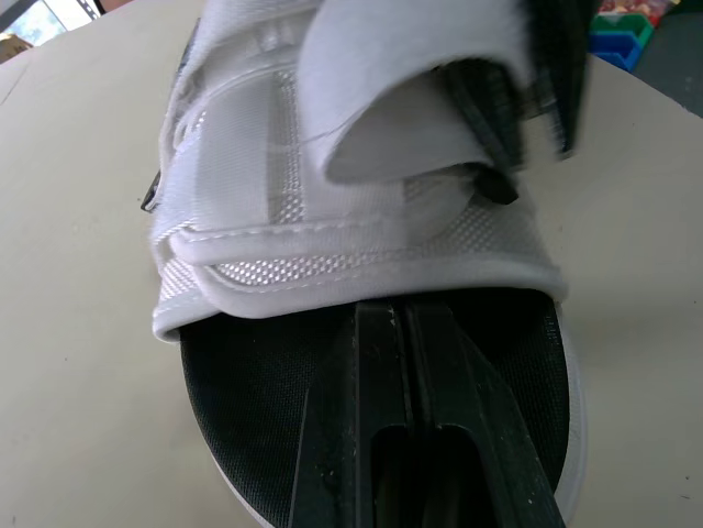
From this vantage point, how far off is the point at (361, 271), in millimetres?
Roughly 79 millimetres.

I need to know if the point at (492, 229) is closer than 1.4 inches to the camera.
No.

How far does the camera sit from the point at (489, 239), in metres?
Roughly 0.085 metres.

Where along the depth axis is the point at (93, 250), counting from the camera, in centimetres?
Roughly 19.6 centimetres.

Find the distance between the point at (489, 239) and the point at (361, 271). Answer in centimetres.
Roughly 2.7 centimetres.

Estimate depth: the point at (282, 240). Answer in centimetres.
Roughly 8.0 centimetres.

